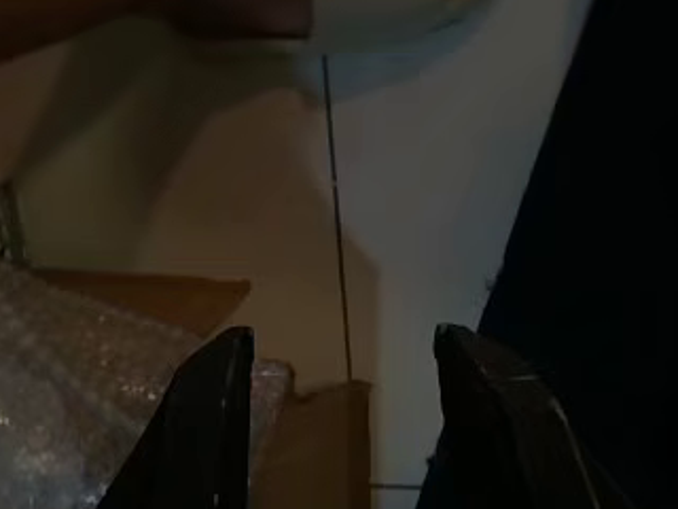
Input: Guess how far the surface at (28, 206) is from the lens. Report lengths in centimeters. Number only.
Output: 75.9
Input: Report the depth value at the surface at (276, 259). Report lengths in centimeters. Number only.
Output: 69.4
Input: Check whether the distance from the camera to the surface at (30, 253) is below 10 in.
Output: No
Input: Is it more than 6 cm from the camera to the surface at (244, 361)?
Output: Yes
